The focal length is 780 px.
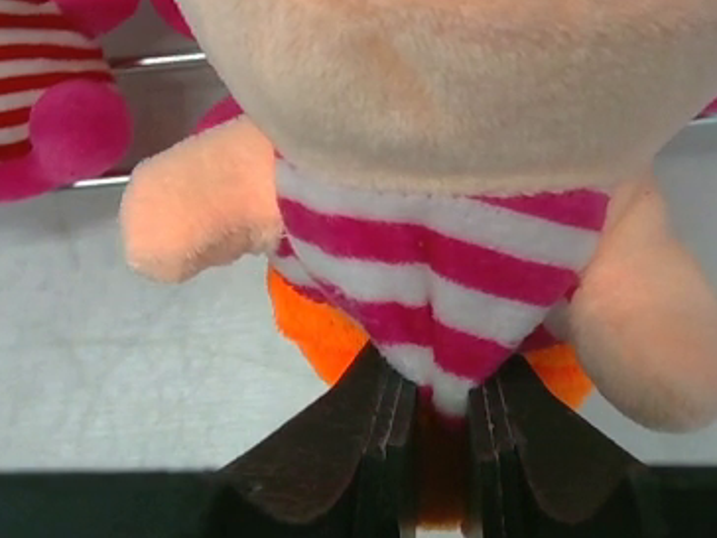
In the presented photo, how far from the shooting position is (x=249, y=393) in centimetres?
37.1

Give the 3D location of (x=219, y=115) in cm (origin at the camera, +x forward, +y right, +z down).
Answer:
(31.0, -5.4, -6.1)

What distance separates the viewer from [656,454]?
350mm

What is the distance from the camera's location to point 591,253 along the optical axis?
0.098m

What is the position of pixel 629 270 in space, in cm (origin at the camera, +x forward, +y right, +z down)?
(10.1, 3.7, 0.0)

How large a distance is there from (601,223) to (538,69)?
3.0 cm

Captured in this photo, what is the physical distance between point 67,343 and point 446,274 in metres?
0.324

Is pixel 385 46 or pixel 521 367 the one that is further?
pixel 521 367

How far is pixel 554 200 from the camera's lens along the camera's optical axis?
0.295 ft

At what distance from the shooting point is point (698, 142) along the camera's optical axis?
37.5cm

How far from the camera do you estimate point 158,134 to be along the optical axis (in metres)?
0.392

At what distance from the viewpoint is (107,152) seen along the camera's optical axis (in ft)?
1.045

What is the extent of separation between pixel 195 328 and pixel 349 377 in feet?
0.908

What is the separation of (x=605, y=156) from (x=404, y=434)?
40mm

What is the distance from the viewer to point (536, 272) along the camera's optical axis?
9.4 centimetres

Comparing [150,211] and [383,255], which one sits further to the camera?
[150,211]

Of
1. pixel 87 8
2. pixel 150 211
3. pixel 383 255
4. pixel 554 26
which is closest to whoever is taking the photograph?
pixel 554 26

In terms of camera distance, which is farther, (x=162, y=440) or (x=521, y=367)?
(x=162, y=440)

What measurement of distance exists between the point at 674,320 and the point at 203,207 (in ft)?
0.241

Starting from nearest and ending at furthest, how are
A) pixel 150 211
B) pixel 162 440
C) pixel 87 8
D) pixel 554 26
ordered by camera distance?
pixel 554 26 → pixel 150 211 → pixel 87 8 → pixel 162 440

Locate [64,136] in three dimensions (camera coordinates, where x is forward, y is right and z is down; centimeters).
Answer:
(30.8, -11.2, -5.1)

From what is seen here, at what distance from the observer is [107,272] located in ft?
1.270

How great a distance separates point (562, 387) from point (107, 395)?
0.970ft
